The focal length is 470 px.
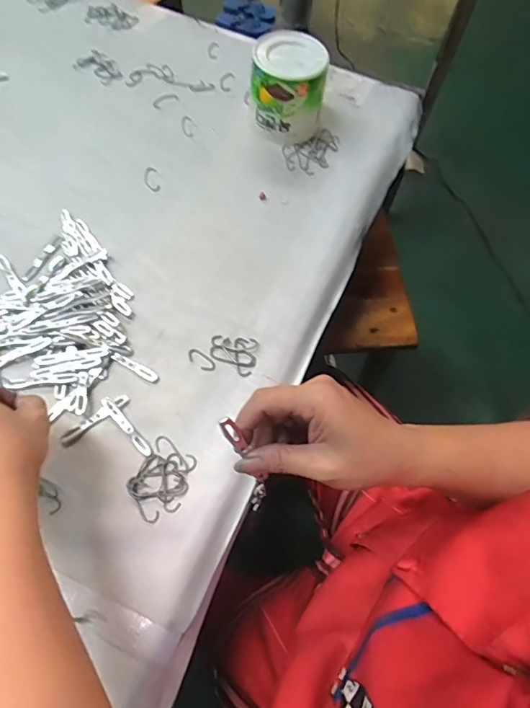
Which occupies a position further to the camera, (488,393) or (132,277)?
(488,393)

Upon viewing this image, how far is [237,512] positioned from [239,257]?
0.943 feet

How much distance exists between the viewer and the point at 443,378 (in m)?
1.522

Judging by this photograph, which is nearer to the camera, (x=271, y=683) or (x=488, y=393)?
(x=271, y=683)

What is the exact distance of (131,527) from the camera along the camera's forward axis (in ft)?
1.330

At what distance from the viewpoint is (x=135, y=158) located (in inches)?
24.03

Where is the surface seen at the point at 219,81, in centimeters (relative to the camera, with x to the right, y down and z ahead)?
(-6.5, -39.2, 68.4)

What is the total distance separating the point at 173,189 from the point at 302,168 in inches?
6.67

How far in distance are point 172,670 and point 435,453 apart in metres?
0.272

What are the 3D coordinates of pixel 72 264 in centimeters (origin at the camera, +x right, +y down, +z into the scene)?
(-21.2, -9.9, 52.2)

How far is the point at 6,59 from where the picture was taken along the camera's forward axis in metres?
0.678

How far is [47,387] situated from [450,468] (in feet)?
1.194

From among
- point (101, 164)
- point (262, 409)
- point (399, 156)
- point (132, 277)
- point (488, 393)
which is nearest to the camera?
point (262, 409)

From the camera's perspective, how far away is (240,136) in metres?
0.635

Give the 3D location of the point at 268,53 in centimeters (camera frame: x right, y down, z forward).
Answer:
(0.4, -36.8, 58.1)

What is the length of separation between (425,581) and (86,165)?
588 mm

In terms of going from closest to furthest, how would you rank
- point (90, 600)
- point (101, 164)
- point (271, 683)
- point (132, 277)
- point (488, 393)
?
point (90, 600) < point (271, 683) < point (132, 277) < point (101, 164) < point (488, 393)

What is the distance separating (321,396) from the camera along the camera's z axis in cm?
29.9

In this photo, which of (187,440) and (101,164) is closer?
(187,440)

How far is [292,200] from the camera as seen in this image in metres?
0.592

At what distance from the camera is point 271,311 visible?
51.8 centimetres

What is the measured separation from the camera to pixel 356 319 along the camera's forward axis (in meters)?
0.712

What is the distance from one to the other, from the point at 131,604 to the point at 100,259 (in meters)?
0.347
